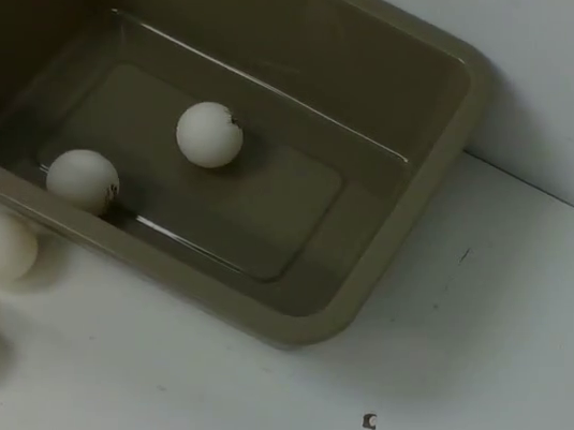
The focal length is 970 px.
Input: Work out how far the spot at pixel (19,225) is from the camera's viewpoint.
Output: 57.8 centimeters
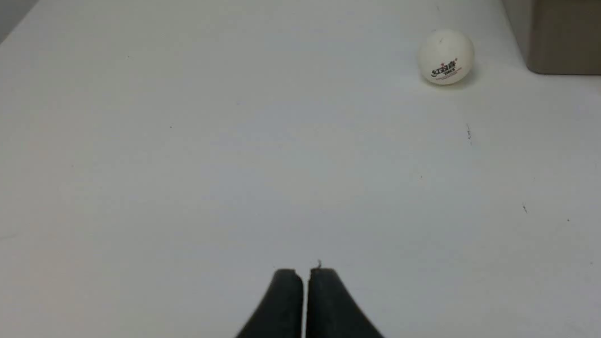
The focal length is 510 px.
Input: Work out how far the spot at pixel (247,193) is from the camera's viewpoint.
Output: 32.0 centimeters
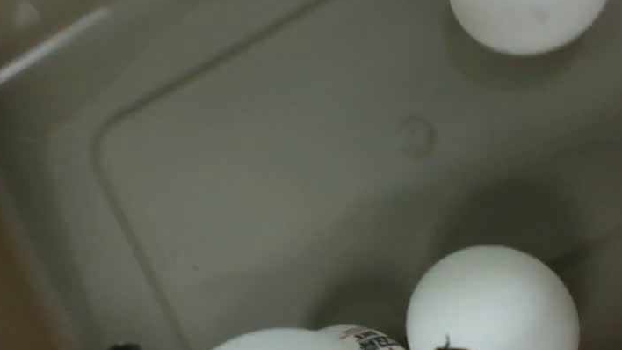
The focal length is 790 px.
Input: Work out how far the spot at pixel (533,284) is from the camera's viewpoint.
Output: 19.4 centimeters
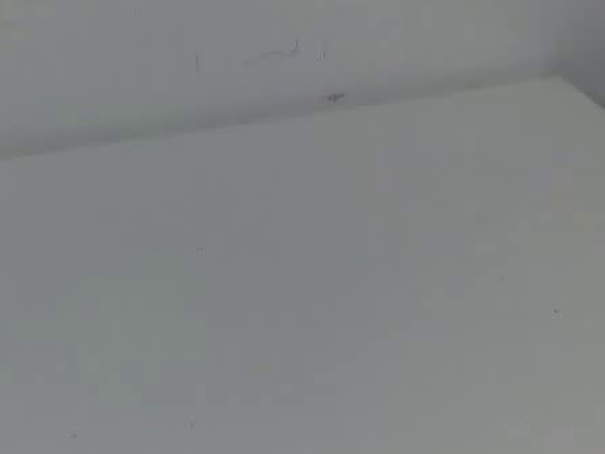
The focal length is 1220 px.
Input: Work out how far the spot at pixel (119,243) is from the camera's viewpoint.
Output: 50.1 centimeters
